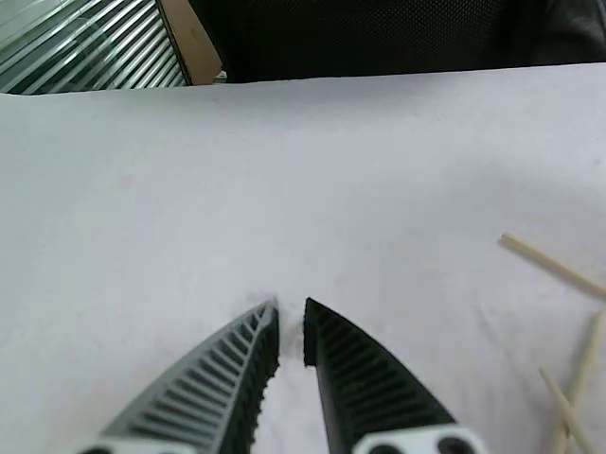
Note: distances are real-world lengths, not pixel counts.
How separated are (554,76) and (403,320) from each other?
1.005 feet

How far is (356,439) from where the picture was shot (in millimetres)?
79

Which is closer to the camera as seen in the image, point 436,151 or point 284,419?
point 284,419

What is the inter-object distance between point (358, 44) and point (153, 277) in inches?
14.79

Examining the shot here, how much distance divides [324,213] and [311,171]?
2.01 inches

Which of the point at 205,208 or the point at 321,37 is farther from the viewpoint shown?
the point at 321,37

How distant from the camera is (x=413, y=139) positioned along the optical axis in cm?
34.7

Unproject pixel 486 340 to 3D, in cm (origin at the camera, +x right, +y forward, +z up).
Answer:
(9.0, 21.3, -5.6)

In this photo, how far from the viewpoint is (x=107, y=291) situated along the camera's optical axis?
269 millimetres

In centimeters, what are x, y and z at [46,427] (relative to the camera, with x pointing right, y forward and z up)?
(-12.7, 21.1, -9.9)

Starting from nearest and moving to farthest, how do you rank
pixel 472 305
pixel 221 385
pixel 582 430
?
pixel 221 385
pixel 582 430
pixel 472 305

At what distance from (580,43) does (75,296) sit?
0.56m

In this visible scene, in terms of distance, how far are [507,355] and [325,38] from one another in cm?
42.8

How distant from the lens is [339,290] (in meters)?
0.25

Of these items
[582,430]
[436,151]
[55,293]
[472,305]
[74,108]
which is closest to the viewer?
[582,430]

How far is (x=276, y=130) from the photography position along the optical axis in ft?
1.26

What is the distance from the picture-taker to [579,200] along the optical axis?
10.80 inches

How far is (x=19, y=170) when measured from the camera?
1.278 ft

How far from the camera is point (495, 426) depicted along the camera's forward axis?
185 millimetres

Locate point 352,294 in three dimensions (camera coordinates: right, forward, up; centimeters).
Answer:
(2.8, 24.3, -3.8)

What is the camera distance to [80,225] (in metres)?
0.32

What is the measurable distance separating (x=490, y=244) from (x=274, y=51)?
0.43 metres
